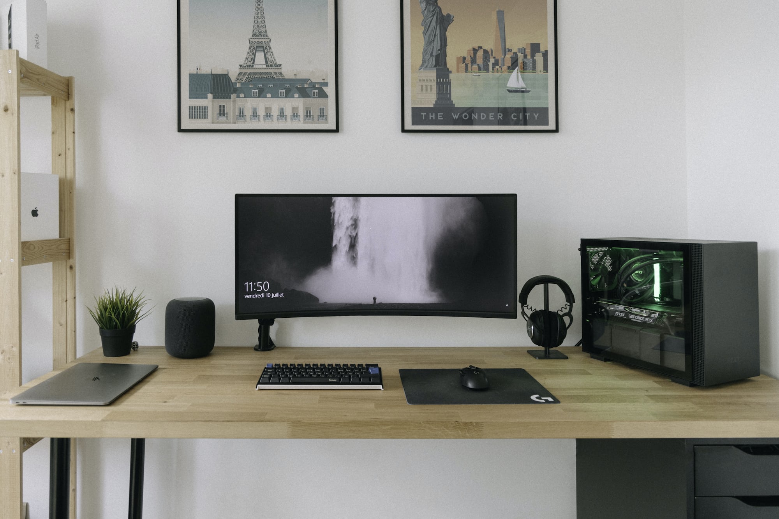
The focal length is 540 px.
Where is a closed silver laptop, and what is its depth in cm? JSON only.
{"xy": [85, 384], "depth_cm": 129.1}
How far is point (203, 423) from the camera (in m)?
1.123
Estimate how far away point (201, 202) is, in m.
1.721
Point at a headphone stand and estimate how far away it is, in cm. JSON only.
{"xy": [547, 348], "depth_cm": 158.4}
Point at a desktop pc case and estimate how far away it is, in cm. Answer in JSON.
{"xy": [673, 306], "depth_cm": 135.0}
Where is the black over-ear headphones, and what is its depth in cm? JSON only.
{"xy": [546, 318], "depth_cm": 157.6}
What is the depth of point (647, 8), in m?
1.744
